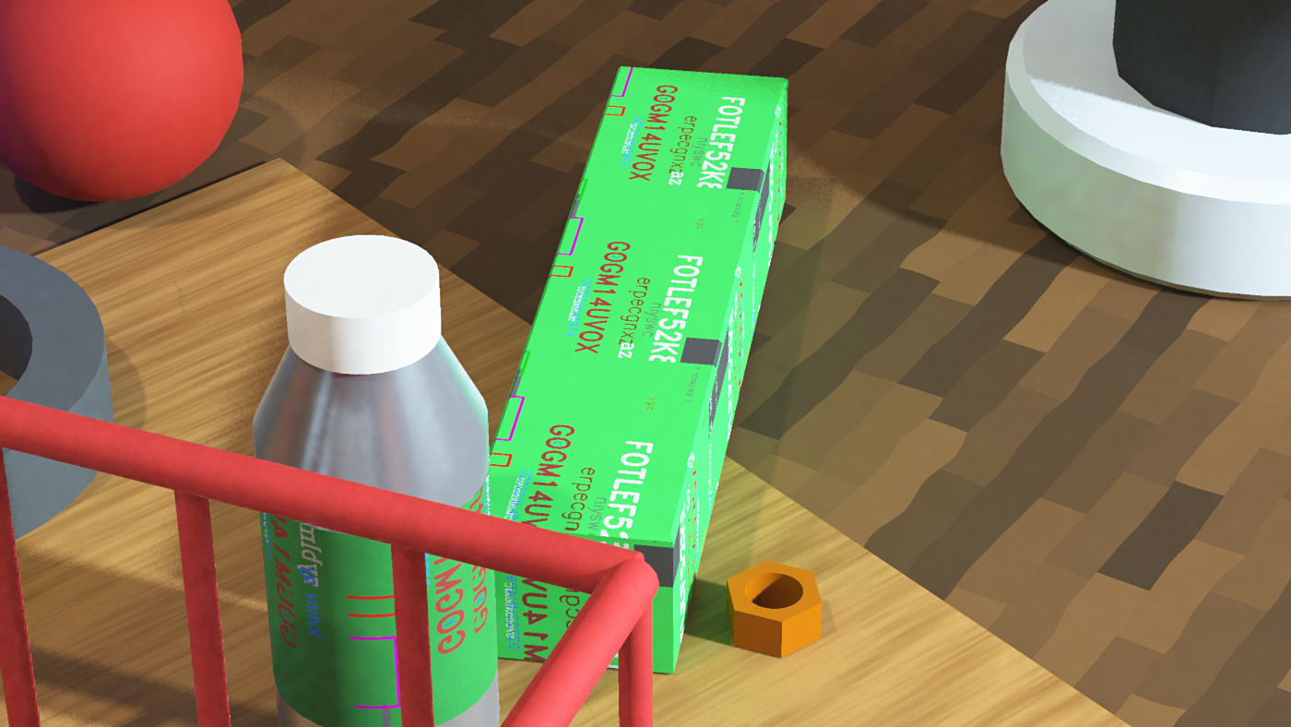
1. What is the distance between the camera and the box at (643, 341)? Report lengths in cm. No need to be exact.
The box at (643, 341) sits about 76 centimetres away.
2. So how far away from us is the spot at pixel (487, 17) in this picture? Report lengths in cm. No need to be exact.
It's 98 centimetres away.
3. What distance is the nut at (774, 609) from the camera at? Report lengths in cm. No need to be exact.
I'd say 72 centimetres.
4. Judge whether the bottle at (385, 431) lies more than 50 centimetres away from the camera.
Yes
